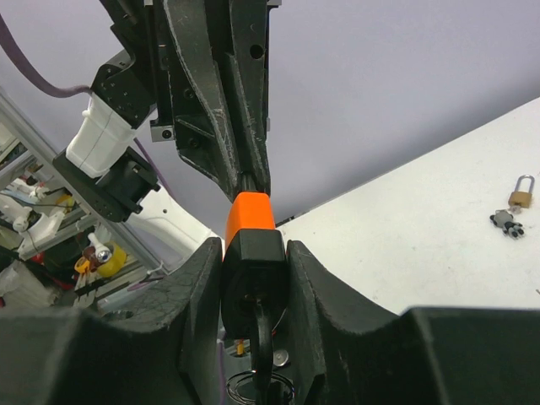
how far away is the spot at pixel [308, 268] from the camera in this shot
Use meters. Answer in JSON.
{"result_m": 0.107}
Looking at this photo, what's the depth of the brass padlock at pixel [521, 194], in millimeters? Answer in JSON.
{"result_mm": 641}
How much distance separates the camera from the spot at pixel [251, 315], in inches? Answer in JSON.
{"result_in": 5.0}
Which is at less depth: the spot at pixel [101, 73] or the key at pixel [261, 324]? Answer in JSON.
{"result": "key at pixel [261, 324]"}
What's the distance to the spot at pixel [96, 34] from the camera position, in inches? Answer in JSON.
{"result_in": 23.7}
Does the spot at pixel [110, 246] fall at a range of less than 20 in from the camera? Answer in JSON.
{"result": false}
